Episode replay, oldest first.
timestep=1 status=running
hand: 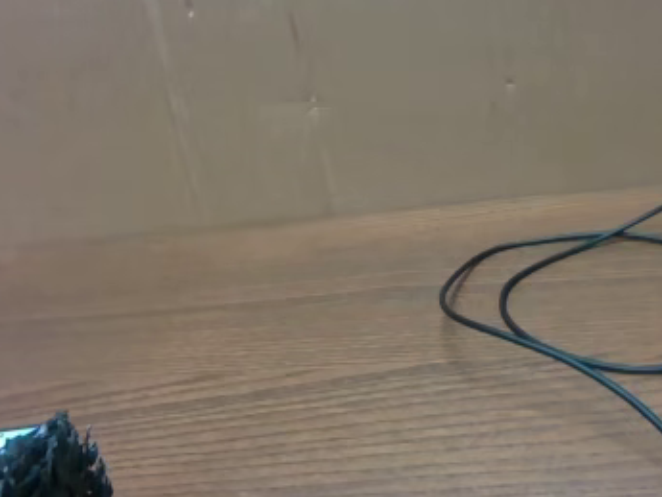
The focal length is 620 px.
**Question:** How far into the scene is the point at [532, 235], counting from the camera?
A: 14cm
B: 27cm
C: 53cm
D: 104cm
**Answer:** C

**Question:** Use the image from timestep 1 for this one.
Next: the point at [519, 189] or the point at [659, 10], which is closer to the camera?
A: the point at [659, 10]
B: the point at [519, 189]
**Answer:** A

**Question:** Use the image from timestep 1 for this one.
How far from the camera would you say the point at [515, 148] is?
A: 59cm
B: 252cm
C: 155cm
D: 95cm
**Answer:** A

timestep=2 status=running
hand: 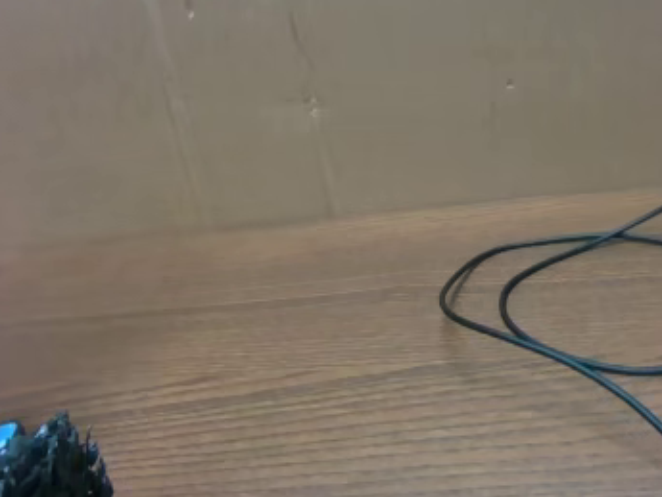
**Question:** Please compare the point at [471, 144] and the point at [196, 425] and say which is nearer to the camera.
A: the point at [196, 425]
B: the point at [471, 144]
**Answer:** A

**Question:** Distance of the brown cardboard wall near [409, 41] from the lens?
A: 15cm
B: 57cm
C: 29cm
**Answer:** B

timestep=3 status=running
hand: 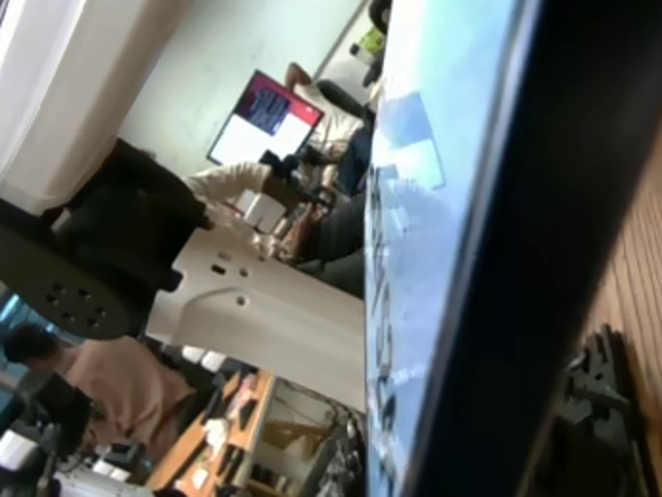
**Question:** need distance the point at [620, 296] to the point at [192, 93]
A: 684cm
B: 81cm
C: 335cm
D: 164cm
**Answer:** C

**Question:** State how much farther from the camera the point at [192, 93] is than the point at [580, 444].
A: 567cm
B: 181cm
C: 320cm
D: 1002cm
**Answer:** C

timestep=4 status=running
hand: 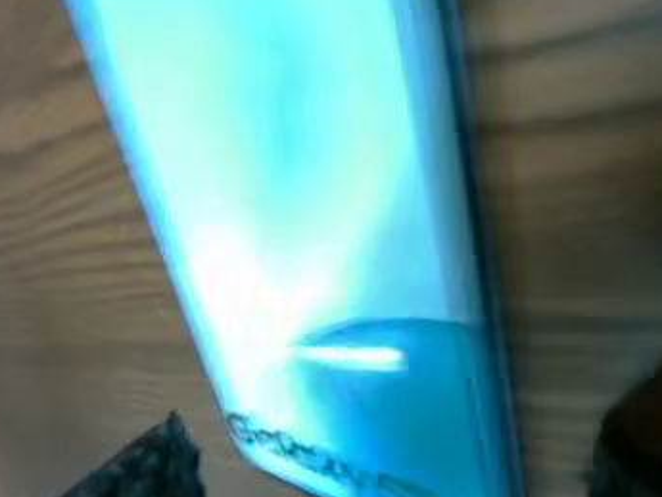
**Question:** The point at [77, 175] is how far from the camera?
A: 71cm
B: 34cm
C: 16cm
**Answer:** C

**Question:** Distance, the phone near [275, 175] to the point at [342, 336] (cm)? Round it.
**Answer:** 3cm.

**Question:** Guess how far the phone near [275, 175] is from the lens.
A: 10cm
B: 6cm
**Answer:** A

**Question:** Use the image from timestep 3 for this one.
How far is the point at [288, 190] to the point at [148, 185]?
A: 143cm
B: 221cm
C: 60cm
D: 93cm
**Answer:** B

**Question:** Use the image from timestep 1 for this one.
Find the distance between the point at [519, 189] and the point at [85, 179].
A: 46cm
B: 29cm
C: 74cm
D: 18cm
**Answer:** A

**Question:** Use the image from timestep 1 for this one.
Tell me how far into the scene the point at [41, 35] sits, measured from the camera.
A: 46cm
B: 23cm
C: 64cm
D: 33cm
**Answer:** C

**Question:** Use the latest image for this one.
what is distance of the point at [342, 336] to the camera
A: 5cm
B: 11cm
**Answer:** B

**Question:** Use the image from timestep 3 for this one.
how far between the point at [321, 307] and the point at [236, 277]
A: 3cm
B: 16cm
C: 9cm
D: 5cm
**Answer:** D

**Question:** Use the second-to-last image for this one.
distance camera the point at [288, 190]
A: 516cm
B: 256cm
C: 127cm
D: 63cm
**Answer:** B

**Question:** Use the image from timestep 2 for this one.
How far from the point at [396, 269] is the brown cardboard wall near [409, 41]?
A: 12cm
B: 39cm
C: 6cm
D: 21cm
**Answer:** D

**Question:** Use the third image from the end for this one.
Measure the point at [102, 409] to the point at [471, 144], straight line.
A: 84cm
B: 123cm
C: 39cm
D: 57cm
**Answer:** C

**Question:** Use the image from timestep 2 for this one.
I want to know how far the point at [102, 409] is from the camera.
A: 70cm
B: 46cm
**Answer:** B

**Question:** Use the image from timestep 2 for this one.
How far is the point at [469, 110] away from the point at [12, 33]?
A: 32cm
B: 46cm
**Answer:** B

